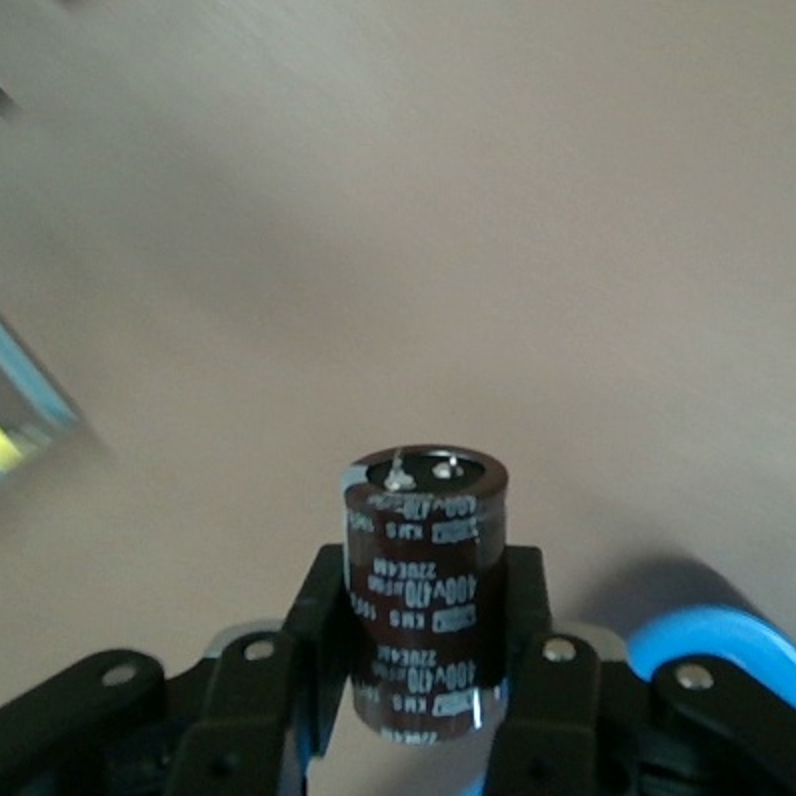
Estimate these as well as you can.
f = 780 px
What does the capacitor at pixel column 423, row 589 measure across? Approx. 1.1 inches.
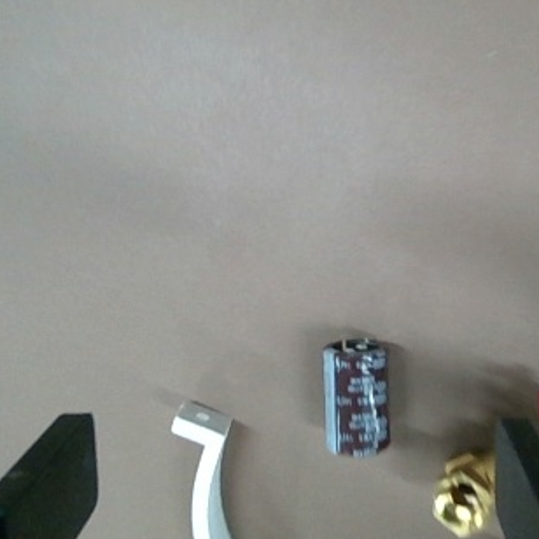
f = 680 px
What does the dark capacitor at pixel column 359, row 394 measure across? Approx. 1.1 inches.
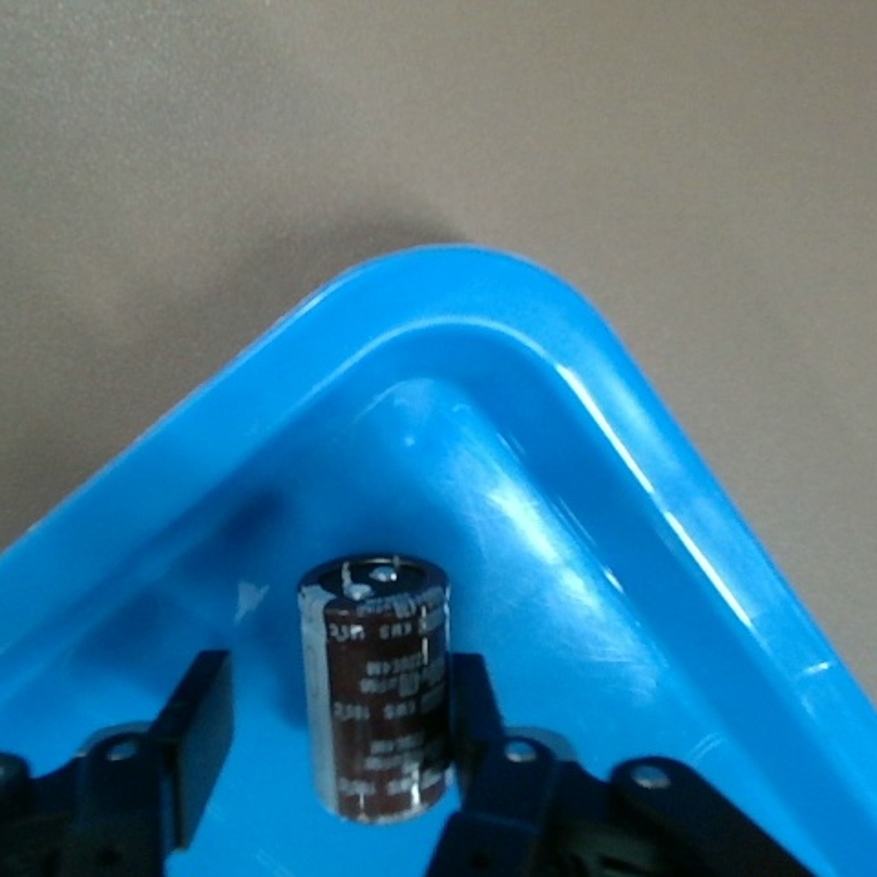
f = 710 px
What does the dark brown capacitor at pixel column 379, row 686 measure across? Approx. 1.1 inches.
